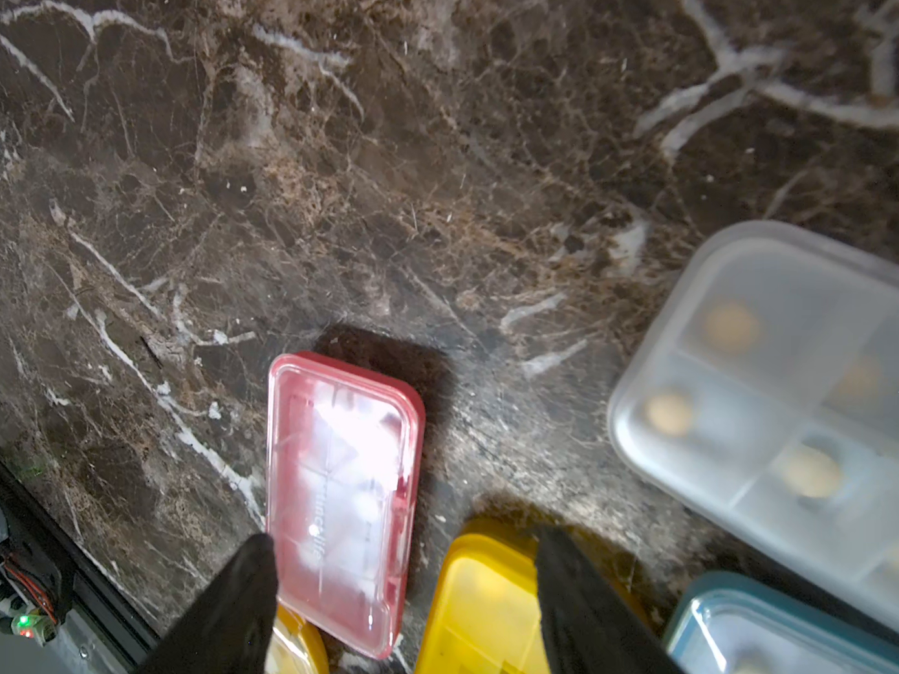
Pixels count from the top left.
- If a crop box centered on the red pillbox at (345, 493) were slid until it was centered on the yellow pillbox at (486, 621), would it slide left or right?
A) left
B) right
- B
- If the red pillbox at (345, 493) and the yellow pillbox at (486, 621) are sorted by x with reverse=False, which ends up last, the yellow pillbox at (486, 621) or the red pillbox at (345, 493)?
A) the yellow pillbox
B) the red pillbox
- A
